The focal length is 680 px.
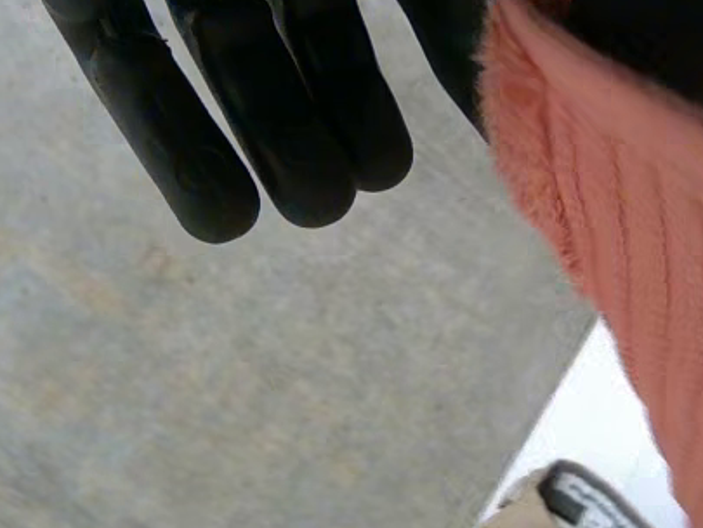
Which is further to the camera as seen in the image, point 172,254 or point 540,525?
point 172,254

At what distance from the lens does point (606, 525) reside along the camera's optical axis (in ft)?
1.551

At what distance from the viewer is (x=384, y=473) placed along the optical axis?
68.3 centimetres

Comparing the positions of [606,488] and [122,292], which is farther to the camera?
[122,292]

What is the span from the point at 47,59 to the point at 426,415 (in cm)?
49.2

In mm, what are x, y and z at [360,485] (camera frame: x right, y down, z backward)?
(9, 216, -677)

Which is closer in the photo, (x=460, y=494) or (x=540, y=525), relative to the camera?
(x=540, y=525)

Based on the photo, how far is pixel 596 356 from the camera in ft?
2.270

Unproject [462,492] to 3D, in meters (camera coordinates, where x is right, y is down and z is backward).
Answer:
(0.114, 0.233, -0.700)

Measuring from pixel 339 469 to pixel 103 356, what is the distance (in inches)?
9.66

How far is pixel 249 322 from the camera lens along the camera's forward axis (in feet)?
2.151

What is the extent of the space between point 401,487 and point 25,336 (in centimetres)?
37.9

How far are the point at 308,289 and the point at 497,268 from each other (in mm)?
201

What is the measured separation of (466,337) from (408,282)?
0.084 meters

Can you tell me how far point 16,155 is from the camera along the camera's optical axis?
0.615 m

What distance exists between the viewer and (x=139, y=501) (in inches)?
24.97

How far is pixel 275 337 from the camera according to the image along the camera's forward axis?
0.661 m

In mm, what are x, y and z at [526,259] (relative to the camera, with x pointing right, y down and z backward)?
(188, -5, -719)

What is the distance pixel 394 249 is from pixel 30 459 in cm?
38.0

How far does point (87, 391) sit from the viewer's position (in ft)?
2.052

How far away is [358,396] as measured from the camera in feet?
2.223
